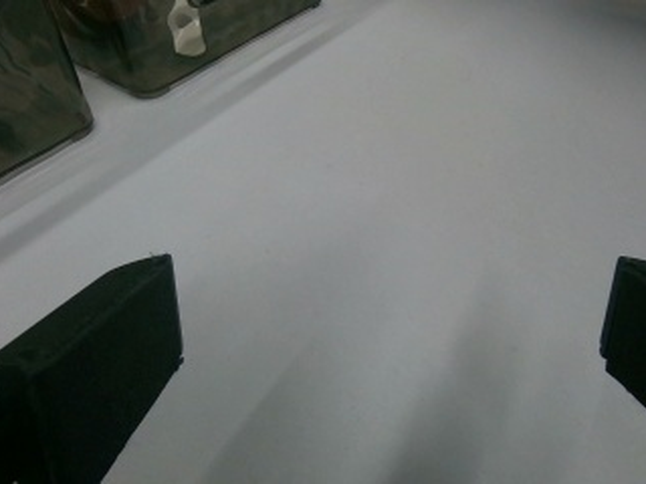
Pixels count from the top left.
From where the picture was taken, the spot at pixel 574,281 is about 156 mm away.
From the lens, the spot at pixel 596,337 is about 142 mm away.
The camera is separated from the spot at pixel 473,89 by 233 mm.
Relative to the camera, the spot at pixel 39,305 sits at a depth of 140 mm.
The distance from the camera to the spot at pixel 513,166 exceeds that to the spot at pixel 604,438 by 74 mm.
